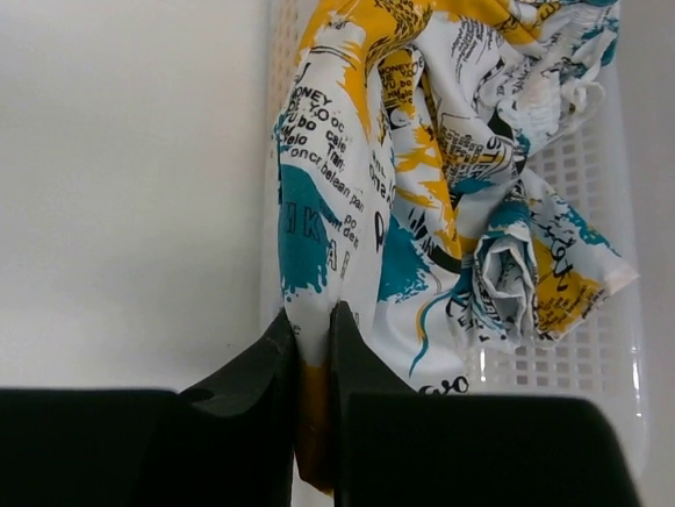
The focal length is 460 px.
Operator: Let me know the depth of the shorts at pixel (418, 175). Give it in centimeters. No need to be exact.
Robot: About 25 cm
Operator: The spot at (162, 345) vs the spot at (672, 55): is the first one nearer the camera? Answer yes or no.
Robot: Yes
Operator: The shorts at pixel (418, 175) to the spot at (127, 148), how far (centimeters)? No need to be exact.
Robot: About 15 cm
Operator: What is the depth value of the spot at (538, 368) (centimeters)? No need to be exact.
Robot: About 32 cm
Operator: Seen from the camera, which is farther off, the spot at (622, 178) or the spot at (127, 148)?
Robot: The spot at (622, 178)
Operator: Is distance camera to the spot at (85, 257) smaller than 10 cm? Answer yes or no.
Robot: No
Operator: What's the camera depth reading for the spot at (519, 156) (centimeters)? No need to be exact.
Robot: About 29 cm
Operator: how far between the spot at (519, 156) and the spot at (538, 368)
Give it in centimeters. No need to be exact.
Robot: About 15 cm
